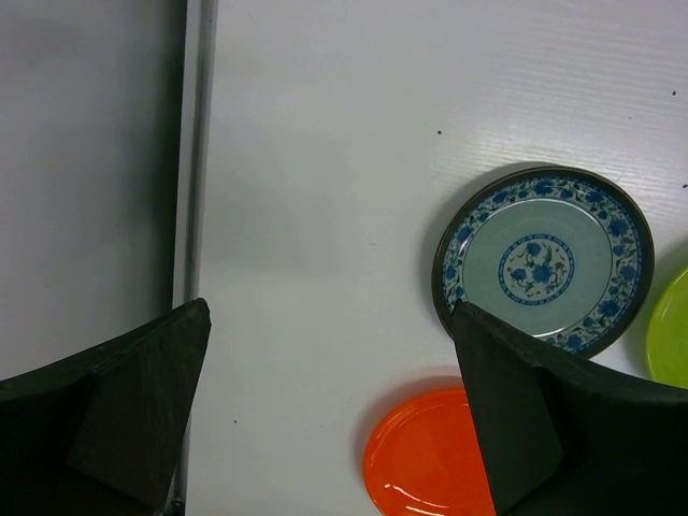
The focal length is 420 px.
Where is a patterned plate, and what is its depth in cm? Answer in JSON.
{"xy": [548, 249], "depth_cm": 29.8}
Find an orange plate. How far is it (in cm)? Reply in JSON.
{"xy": [424, 470], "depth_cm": 35.2}
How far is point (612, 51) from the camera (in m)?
0.264
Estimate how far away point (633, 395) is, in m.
0.065
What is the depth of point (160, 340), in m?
0.111
